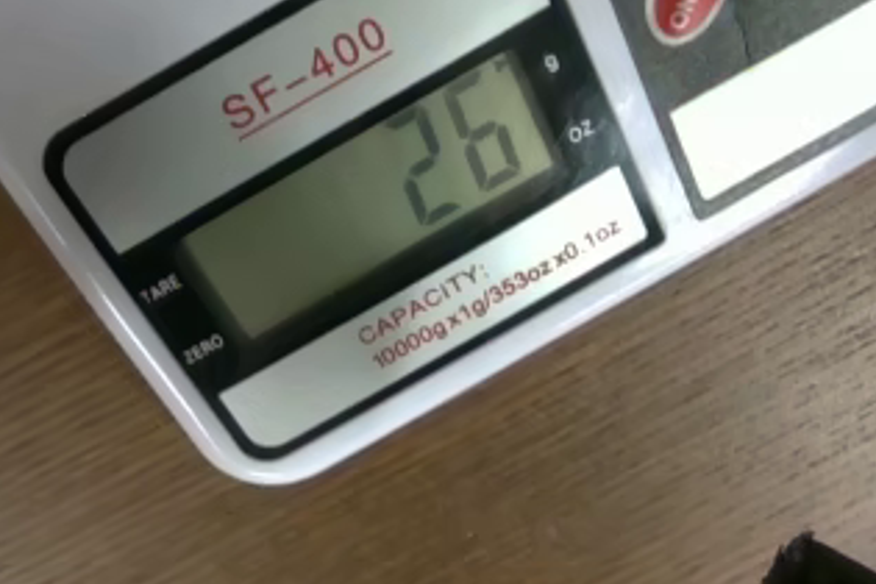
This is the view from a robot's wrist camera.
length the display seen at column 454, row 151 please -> 49 mm
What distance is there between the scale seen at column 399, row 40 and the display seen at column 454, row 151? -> 17 mm
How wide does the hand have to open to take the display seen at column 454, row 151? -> 17 mm
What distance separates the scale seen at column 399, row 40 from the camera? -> 114 mm
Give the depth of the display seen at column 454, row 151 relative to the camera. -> 121 mm
